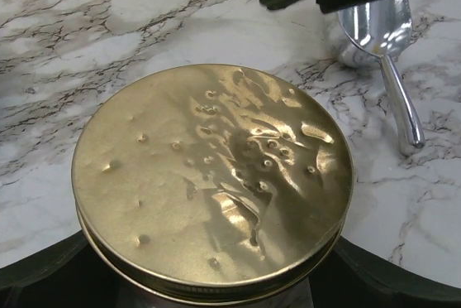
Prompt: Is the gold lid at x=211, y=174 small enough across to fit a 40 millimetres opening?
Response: No

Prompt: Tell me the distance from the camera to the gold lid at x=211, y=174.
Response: 91 millimetres

